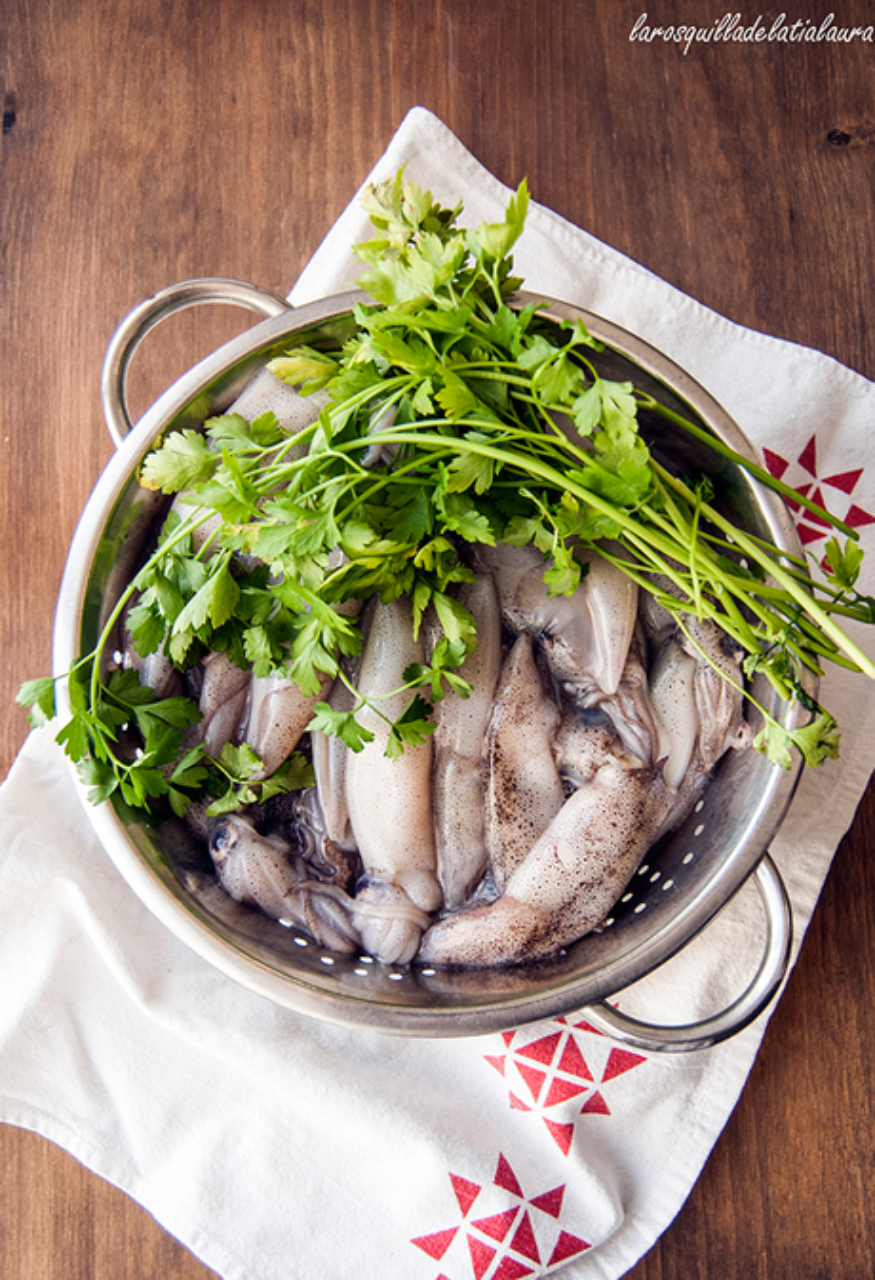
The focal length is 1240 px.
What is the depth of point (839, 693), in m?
0.48
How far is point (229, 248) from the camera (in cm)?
51.8
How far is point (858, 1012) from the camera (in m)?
0.49
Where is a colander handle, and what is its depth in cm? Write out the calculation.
Position in the image: (733, 1010)
Endpoints: (643, 1048), (792, 921)
Apparent span = sqrt((792 - 643)**2 + (1048 - 921)**2) = 196 px
True span ~ 6.7 cm
Depth = focal length * true span / apparent span = 1240 * 6.7 / 196 = 42.4 cm
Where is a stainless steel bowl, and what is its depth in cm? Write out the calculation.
Position in the image: (413, 988)
Endpoints: (111, 349), (699, 1045)
Apparent span = sqrt((699 - 111)**2 + (1045 - 349)**2) = 911 px
True span ~ 30.9 cm
Depth = focal length * true span / apparent span = 1240 * 30.9 / 911 = 42.1 cm
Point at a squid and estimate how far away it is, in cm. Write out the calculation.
Position in the image: (392, 797)
Endpoints: (381, 603), (396, 961)
Apparent span = sqrt((396 - 381)**2 + (961 - 603)**2) = 358 px
True span ~ 12.9 cm
Depth = focal length * true span / apparent span = 1240 * 12.9 / 358 = 44.7 cm
